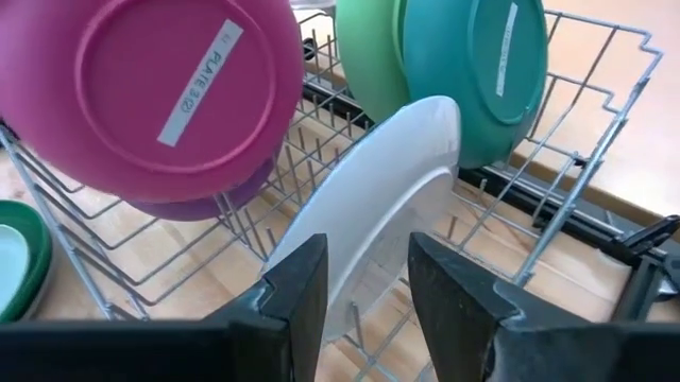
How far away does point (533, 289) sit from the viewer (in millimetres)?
366

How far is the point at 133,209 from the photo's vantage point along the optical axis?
0.477 meters

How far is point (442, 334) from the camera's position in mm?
82

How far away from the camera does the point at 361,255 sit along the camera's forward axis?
166 millimetres

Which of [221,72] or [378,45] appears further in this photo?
[378,45]

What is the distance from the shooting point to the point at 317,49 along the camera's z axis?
26.01 inches

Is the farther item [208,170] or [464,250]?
[464,250]

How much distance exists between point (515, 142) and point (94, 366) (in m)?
0.414

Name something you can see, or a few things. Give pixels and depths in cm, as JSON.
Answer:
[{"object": "purple plate", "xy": [191, 211], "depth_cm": 33.0}]

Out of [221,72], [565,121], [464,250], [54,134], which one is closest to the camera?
[54,134]

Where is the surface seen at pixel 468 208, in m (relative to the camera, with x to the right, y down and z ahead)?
(0.158, 0.022, 0.435)

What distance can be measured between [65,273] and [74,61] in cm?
33.1

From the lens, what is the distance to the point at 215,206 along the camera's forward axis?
0.344m

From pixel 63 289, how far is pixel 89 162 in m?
0.272

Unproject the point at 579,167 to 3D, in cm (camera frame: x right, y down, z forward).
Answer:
(29.6, -2.9, 42.8)

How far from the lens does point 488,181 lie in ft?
1.438

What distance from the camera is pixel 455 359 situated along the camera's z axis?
0.075 m

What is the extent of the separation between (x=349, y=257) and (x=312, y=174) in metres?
0.332
